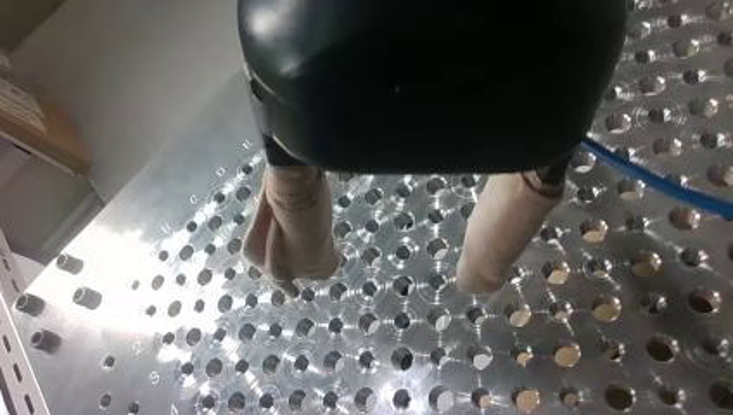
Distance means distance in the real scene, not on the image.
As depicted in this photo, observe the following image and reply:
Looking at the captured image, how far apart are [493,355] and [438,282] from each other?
0.034 metres

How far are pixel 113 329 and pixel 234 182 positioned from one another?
0.300 feet

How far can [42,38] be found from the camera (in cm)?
189.2

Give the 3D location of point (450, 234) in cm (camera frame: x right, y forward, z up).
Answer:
(3.1, 20.8, -0.4)

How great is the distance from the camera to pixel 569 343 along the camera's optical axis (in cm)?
17.4

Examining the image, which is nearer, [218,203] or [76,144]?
[218,203]

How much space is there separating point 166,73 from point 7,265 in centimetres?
91.1

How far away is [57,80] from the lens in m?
1.703

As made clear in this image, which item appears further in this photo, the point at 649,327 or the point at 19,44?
the point at 19,44

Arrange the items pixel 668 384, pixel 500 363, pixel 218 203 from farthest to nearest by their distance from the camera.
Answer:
pixel 218 203
pixel 500 363
pixel 668 384

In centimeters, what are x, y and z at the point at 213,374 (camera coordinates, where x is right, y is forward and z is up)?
(-6.7, 22.3, -6.4)

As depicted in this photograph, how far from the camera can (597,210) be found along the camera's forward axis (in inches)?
7.45

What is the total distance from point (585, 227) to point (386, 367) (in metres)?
0.088

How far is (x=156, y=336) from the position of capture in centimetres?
24.4

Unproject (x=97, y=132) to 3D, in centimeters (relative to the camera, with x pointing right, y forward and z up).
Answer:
(-77.6, 149.0, 25.9)

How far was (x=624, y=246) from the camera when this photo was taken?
18.0 centimetres

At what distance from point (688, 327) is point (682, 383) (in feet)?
0.056

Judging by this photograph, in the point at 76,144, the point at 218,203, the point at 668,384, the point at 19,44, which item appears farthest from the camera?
the point at 19,44

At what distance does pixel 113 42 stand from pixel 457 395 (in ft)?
6.020

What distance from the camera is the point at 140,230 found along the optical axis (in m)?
0.277

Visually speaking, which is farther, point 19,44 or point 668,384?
point 19,44

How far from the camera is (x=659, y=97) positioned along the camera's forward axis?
0.198m

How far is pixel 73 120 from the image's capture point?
5.127ft
